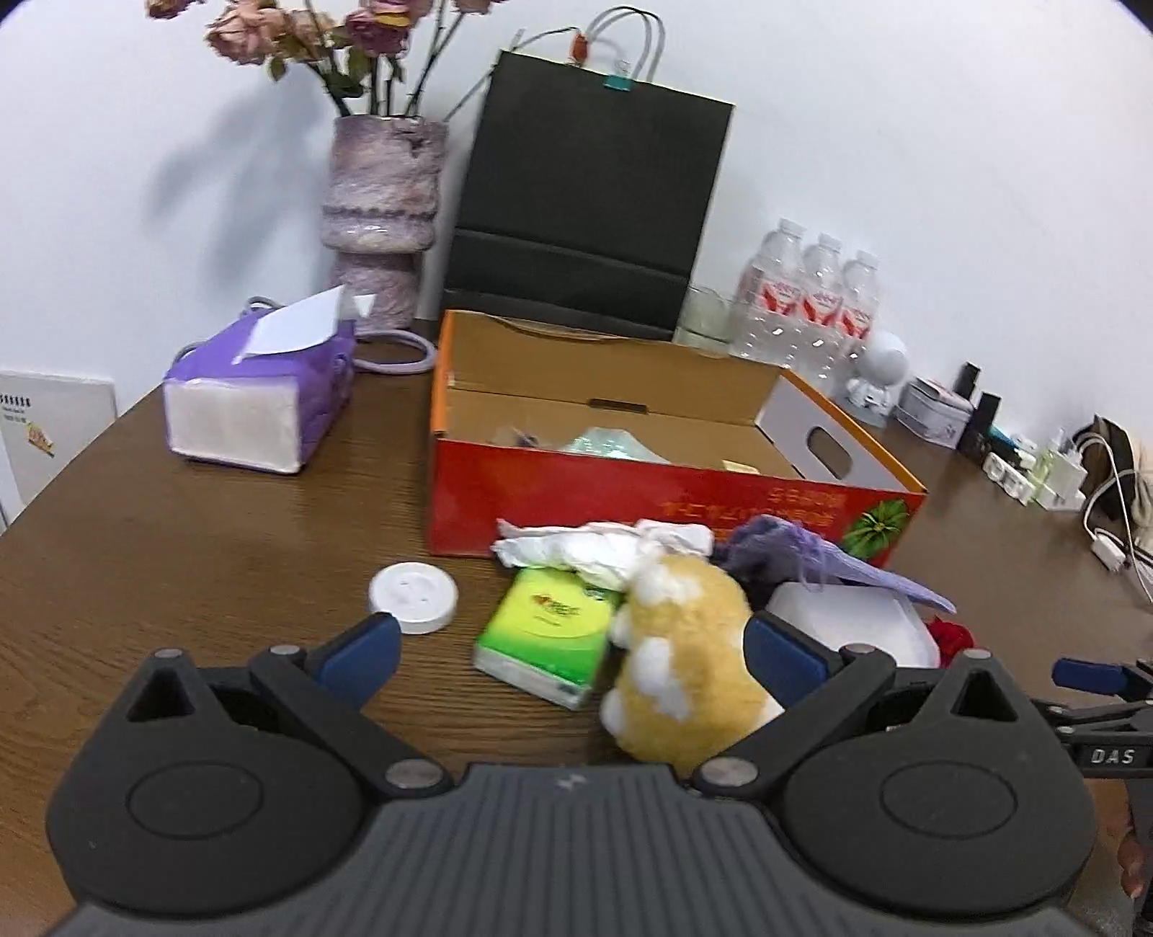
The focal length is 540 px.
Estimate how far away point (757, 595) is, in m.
0.274
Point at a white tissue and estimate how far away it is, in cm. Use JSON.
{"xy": [606, 554], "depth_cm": 23.5}
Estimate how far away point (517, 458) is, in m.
0.246
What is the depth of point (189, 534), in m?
0.238
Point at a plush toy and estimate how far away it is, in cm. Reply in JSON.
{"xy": [686, 698], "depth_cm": 16.6}
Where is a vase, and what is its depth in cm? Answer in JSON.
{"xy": [382, 200], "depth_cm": 45.2}
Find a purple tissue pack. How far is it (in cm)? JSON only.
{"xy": [261, 411], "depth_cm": 27.5}
